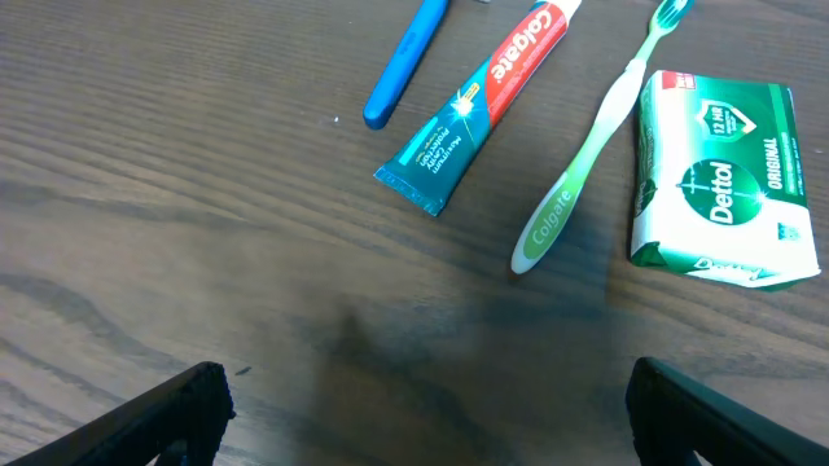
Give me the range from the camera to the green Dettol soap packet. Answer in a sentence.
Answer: The green Dettol soap packet sits about 15.1 centimeters away.
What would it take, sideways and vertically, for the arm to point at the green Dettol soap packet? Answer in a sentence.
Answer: Go 11.1 centimeters right and 1.4 centimeters up.
